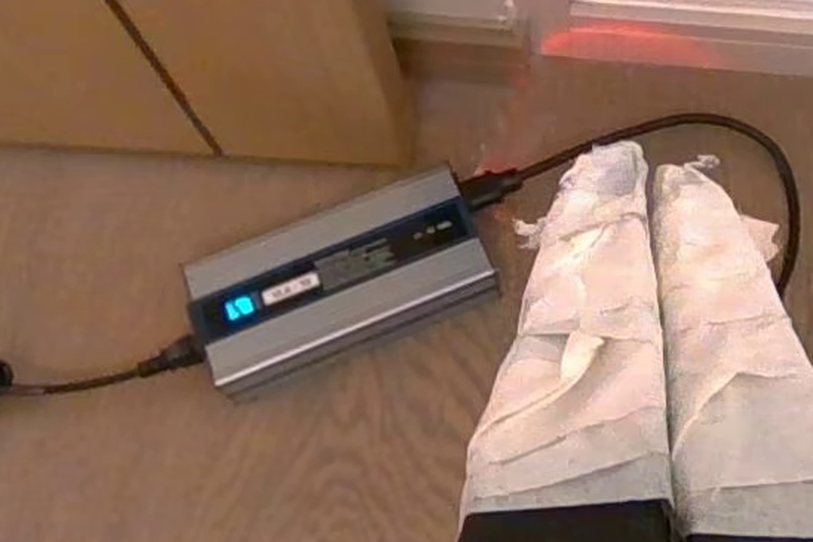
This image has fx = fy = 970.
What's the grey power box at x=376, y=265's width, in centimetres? The width of the grey power box at x=376, y=265 is 10.6 cm.
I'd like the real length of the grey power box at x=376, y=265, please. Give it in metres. The true length of the grey power box at x=376, y=265, not its pixel size, is 0.218 m.
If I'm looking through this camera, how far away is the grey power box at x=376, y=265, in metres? In this image, the depth of the grey power box at x=376, y=265 is roughly 0.730 m.
